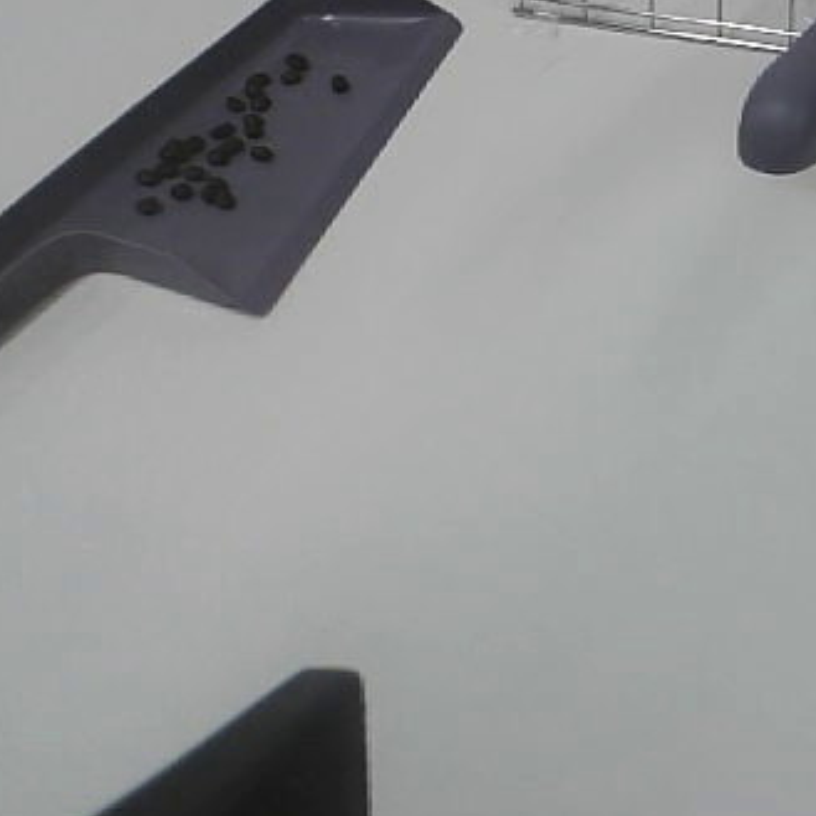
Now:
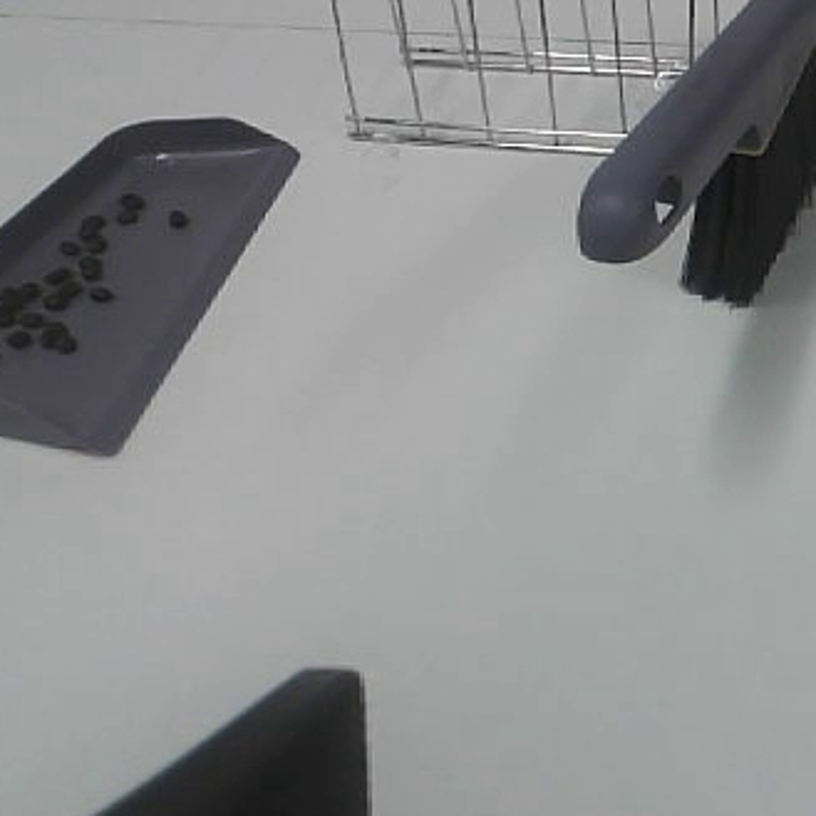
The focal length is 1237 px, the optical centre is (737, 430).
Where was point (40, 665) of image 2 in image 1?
[181, 515]
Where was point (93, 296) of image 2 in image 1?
[253, 154]
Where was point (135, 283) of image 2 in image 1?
[294, 146]
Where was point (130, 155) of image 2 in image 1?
[297, 14]
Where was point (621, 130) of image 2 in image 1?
[788, 26]
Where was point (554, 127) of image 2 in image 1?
[719, 18]
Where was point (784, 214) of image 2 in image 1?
out of view
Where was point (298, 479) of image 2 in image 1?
[436, 360]
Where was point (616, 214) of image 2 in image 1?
[781, 121]
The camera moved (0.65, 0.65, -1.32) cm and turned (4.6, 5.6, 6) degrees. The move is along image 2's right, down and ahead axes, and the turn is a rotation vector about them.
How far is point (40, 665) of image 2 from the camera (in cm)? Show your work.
In image 1: (181, 515)
Lens distortion: too large to triangulate
Depth by eye ≈ 43.8 cm
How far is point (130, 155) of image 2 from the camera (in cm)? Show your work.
In image 1: (297, 14)
Lens distortion: small
With the camera's turn undone = (297, 14) rotated by (-4.6, -5.6, -6) degrees = (130, 162)
Disparity in y = 162 - 155 = 7 px, too small to triangulate
Depth by eye ≈ 65.7 cm
